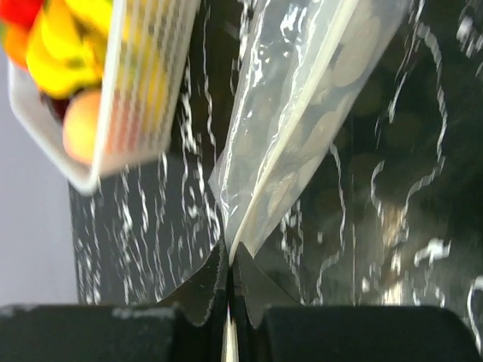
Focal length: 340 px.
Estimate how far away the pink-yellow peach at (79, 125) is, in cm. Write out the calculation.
Physical size ≈ 6.8 cm
Opposite edges: (76, 160), (83, 92)
Size in the image = √((83 - 76)² + (160 - 92)²) = 68 px
Distance from the camera = focal length · physical size / size in the image = 340 · 6.8 / 68 = 34.0 cm
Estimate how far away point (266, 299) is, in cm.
8.5
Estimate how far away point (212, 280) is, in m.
0.100
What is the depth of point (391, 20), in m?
0.214
